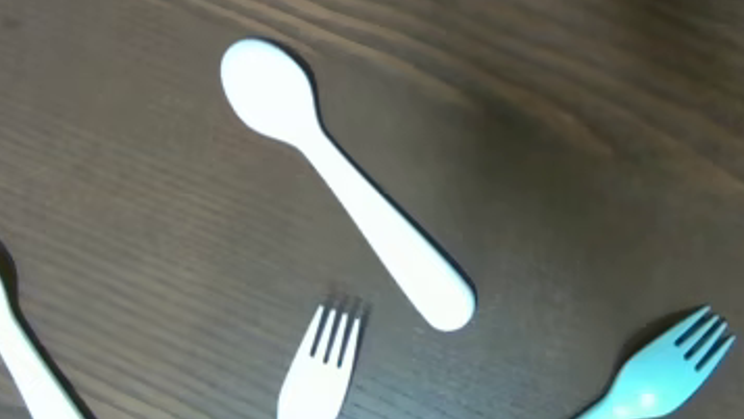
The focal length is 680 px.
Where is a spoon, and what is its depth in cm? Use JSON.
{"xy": [267, 86], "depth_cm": 29.6}
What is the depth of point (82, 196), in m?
0.300
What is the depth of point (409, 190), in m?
0.291
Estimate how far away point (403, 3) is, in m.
0.301
